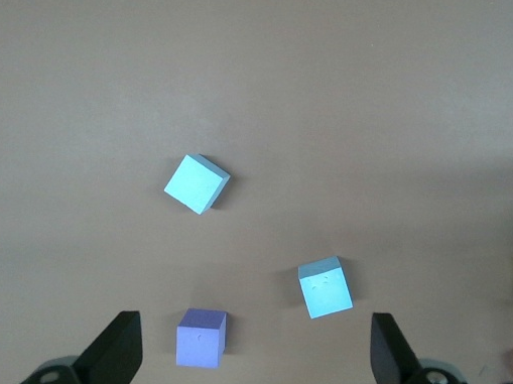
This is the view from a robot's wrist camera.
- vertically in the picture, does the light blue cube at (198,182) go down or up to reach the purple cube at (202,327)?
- Down
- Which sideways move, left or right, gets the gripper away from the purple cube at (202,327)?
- Right
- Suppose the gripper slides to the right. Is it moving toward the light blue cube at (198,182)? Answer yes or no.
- No
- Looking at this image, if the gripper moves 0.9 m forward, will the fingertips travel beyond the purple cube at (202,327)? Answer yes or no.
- Yes
